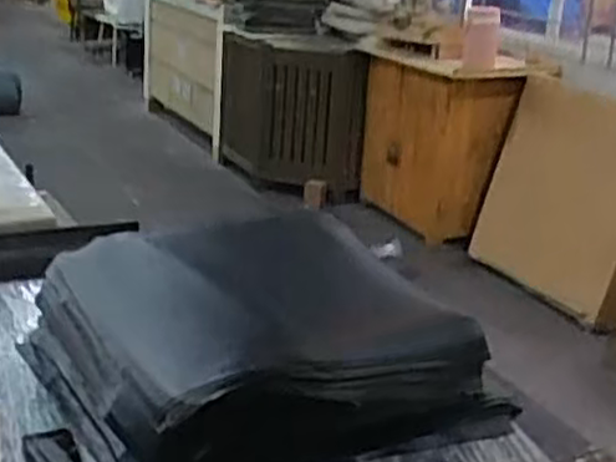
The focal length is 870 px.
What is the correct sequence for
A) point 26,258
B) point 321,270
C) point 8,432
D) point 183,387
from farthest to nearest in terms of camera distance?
1. point 26,258
2. point 321,270
3. point 8,432
4. point 183,387

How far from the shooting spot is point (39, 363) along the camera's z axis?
1644 mm

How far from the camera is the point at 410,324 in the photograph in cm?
148.0

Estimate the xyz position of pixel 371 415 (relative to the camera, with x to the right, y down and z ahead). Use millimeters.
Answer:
(100, 292, 1396)

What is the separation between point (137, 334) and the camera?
1.37 m

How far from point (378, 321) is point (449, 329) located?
12.0 cm

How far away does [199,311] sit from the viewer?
4.786ft

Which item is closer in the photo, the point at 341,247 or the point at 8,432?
the point at 8,432

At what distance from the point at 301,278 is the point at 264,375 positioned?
16.06 inches

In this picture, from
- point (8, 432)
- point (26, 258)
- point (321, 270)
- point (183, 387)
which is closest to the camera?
point (183, 387)

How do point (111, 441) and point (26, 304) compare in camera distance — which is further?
point (26, 304)

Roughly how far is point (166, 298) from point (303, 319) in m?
0.25

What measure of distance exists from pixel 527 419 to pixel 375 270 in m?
0.40

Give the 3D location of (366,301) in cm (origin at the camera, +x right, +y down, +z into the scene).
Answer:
(10.5, 12.7, 157.5)

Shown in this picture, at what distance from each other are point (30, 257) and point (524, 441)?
3.942ft

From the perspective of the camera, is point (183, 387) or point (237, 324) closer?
point (183, 387)

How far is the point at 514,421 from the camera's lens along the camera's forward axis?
59.67 inches

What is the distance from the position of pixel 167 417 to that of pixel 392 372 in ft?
1.23

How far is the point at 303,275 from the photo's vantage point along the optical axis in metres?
1.63

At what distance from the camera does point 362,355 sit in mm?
1351

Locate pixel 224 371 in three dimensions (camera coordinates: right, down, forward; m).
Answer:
(-0.118, 0.198, 1.236)

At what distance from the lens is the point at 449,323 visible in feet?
4.92

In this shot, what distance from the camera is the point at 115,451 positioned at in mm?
1323
